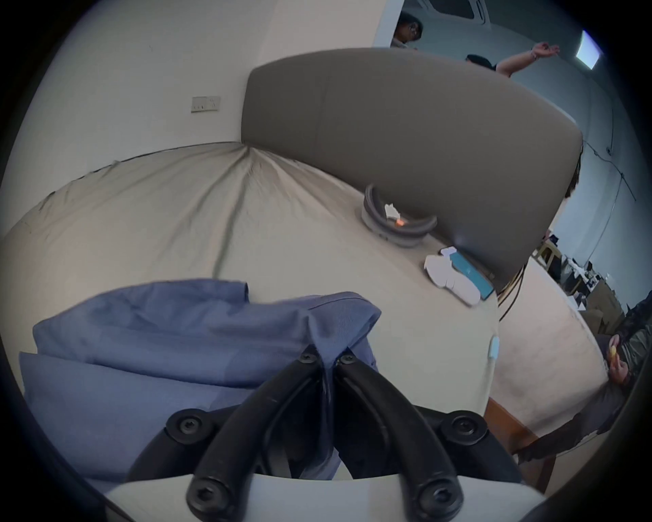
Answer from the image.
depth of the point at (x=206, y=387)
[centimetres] 11.9cm
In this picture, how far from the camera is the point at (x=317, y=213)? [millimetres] 404mm
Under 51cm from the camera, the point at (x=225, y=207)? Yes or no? Yes
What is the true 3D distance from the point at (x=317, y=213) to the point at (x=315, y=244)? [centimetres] 11.3cm
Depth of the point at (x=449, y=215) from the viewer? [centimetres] 40.8cm
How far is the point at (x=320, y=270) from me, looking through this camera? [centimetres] 27.4cm
